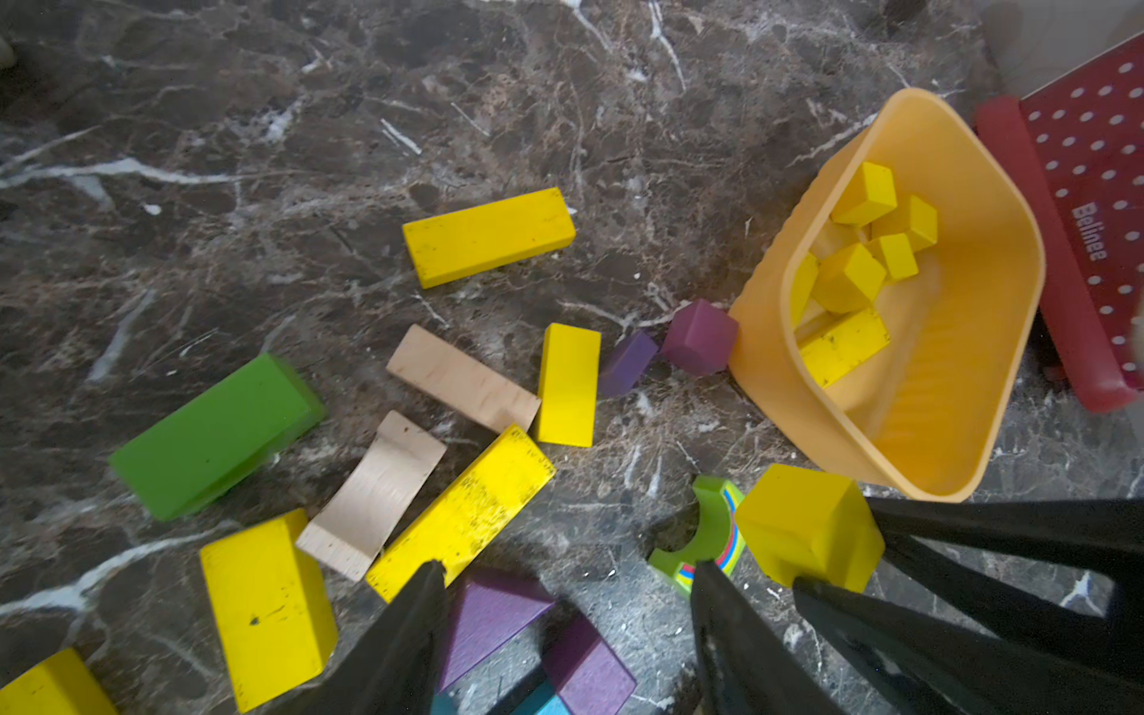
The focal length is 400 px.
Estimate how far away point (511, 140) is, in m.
0.247
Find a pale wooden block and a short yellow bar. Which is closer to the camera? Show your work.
Pale wooden block: at (347, 532), depth ~ 16.8 cm
Short yellow bar: at (569, 363), depth ~ 21.9 cm
Comparison: 16.8 < 21.9
Closer: pale wooden block
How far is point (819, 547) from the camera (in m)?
0.122
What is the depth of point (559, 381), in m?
0.216
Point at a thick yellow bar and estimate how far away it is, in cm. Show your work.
Position in the image: (466, 242)
Opposite edges: (412, 257), (568, 211)
Apparent size = sqrt((568 - 412)**2 + (257 - 211)**2) = 163 px
True size ~ 9.0 cm
Distance from the camera = focal length * true size / apparent size = 400 * 9.0 / 163 = 22.1 cm
